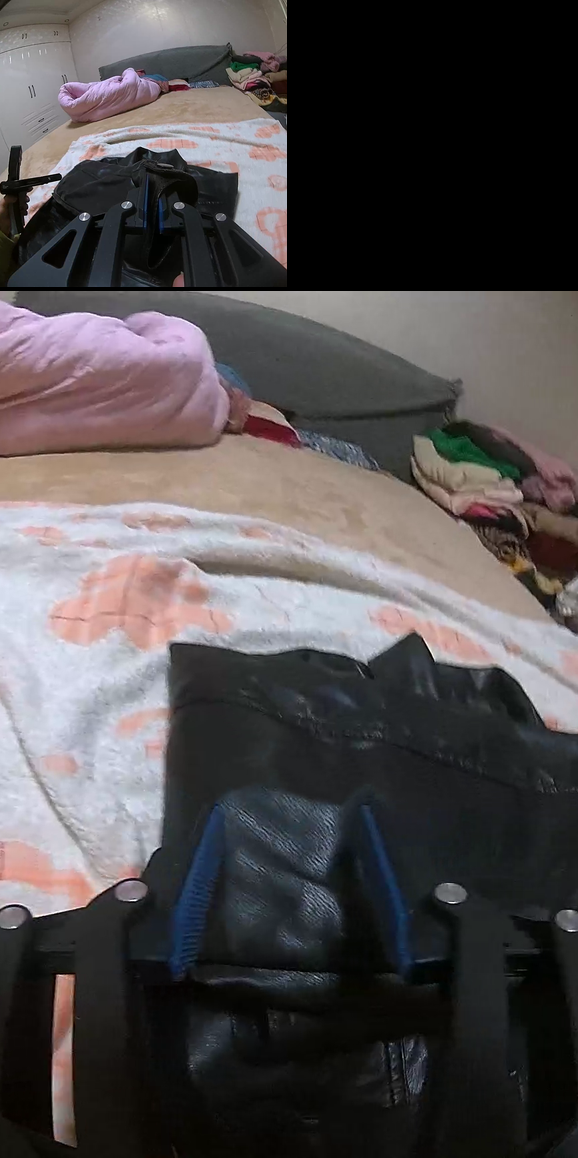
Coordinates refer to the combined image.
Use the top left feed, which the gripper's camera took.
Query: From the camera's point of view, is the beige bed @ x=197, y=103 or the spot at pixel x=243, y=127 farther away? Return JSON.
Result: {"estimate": "beige bed @ x=197, y=103"}
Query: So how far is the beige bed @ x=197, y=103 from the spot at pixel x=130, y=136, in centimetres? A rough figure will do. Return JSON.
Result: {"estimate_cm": 60}
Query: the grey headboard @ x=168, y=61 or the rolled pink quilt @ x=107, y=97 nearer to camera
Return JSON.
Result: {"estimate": "rolled pink quilt"}
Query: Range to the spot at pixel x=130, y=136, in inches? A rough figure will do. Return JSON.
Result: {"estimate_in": 22}
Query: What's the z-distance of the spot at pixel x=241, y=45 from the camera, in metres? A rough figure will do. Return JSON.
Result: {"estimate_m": 1.17}
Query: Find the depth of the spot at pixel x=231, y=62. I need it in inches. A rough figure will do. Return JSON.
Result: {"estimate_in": 50}
